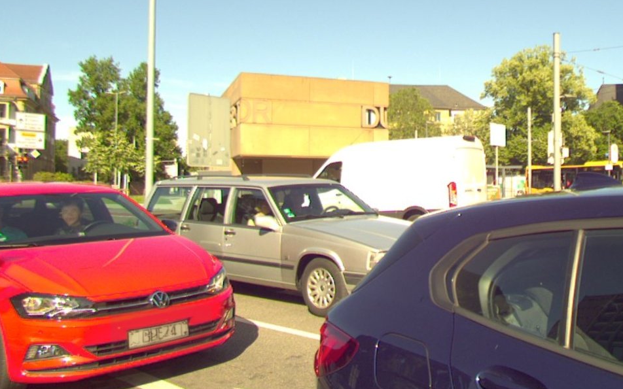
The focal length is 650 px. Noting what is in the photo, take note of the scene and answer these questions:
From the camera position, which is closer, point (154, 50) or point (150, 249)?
point (150, 249)

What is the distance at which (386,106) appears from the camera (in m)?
40.5

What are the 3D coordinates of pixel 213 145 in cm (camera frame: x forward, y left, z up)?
(1558, 221, 112)

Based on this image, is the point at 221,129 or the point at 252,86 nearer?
the point at 221,129

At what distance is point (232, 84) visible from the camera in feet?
137

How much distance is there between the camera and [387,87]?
40.5 meters

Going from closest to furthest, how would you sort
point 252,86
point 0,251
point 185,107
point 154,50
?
point 0,251
point 185,107
point 154,50
point 252,86

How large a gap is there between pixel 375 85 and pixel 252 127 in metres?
7.96

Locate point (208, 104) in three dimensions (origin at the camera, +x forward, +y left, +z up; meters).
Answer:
(15.44, 2.30, 2.04)

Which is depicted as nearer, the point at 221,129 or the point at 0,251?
the point at 0,251

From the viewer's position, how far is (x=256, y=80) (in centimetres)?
3854

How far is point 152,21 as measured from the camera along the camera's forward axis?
668 inches

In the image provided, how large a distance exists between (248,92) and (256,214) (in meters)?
30.8

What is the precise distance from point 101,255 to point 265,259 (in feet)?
8.46

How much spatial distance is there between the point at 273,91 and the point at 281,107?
41.7 inches

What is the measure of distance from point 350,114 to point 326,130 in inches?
71.2

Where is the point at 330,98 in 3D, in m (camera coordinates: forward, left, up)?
(39.64, -1.22, 5.71)

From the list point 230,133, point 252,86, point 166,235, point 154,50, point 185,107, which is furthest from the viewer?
point 252,86

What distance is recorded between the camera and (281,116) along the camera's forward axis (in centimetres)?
3899

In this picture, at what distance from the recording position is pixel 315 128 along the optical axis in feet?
130

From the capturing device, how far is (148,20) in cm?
1689

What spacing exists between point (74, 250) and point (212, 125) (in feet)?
35.1

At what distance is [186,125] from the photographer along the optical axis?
1499 centimetres
